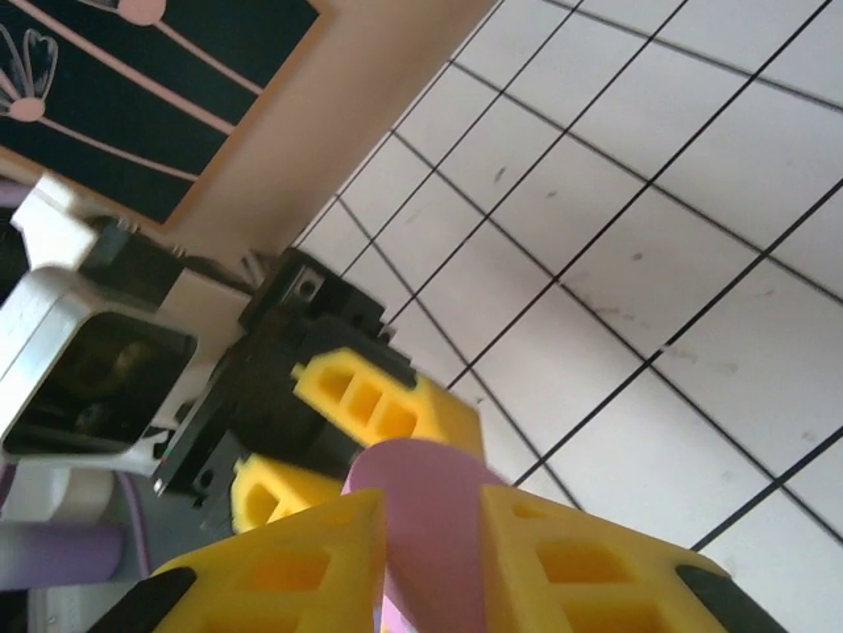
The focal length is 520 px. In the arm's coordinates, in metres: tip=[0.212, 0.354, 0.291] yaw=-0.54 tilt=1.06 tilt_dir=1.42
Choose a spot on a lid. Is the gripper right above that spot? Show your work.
Lid: at (428, 508)
Going straight down, the gripper lands at: (437, 515)
Gap right in the picture ≈ -0.004 m
Gap up in the picture ≈ 0.001 m
Picture right, in the arm's axes = (cos(yaw), sin(yaw)) = (cos(-0.54), sin(-0.54)) = (0.858, -0.514)
Picture up, in the arm's axes = (-sin(yaw), cos(yaw)) = (0.514, 0.858)
Move = gap right · picture right + gap up · picture up = -0.004 · (0.858, -0.514) + 0.001 · (0.514, 0.858) = (-0.003, 0.003) m
New position = tip + move = (0.212, 0.354) + (-0.003, 0.003) = (0.209, 0.357) m
Distance to move = √((-0.003)² + 0.003²) = 0.004 m
Lined up (within 0.02 m)? 0.004 < 0.02, so yes
